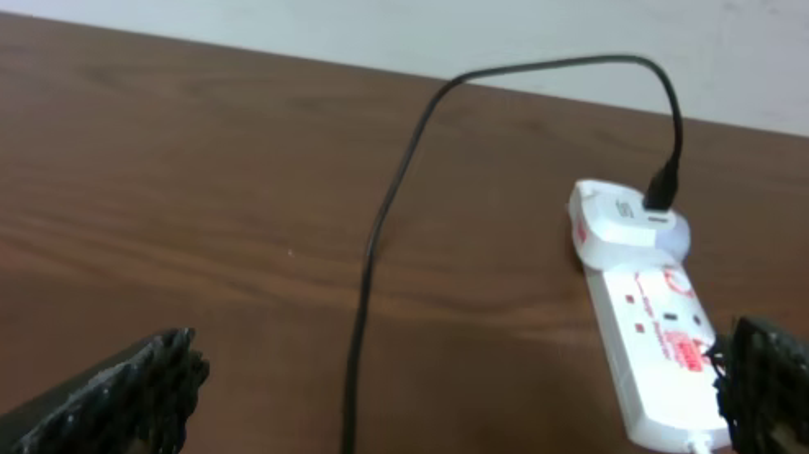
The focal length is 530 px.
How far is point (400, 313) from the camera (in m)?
0.325
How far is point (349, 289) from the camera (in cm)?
33.6
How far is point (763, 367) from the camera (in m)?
0.078
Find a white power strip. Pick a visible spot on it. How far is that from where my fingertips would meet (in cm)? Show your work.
Where the fingertips would meet: at (445, 376), depth ≈ 9.5 cm
White power strip: at (632, 240), depth ≈ 32.8 cm
Ahead = object depth - fingertip depth = 32.8 - 9.5 = 23.3 cm
Right of the fingertips ≈ 11.5 cm
Down from the fingertips ≈ 0.2 cm
Distance = sqrt(ahead^2 + right^2 + down^2) = sqrt(23.3^2 + 11.5^2 + 0.2^2) = 26.0 cm
